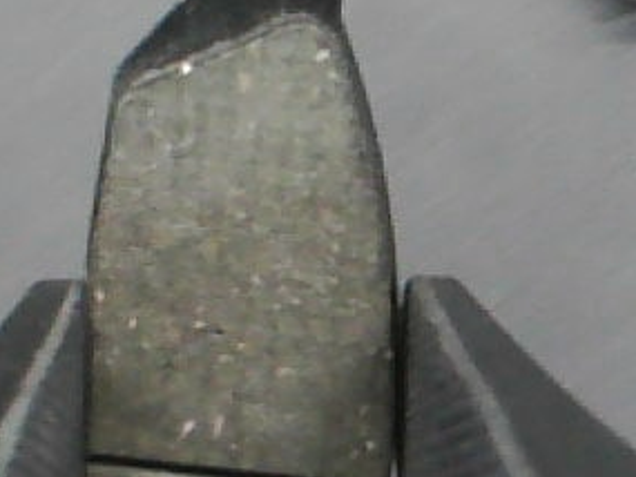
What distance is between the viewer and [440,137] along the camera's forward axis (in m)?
0.344

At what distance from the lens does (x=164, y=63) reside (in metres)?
0.114

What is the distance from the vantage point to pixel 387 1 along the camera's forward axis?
1.175 feet

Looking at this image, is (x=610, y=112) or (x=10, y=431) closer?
(x=10, y=431)

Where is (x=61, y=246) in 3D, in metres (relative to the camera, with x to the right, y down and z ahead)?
(-0.080, 0.003, 0.348)

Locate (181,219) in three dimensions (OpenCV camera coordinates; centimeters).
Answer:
(-1.4, -0.2, 11.5)

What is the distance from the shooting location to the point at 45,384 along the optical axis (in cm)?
9.7

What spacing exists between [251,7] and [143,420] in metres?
0.044

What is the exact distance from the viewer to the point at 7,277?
34.7 centimetres

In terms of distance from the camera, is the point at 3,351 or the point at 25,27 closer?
the point at 3,351

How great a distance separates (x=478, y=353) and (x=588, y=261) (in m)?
0.234

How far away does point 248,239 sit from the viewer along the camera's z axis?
0.380ft

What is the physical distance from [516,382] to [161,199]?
1.57 inches

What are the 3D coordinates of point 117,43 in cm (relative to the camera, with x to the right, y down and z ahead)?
(-6.7, -6.5, 36.5)

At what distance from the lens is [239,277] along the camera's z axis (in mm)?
116

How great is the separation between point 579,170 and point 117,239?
0.801 feet

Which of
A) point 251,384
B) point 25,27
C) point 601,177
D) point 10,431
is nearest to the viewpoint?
point 10,431

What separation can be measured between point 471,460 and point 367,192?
32 mm

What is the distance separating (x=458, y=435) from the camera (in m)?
0.100

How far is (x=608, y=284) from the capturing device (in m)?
0.328

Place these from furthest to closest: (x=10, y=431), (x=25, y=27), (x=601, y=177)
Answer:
(x=25, y=27)
(x=601, y=177)
(x=10, y=431)
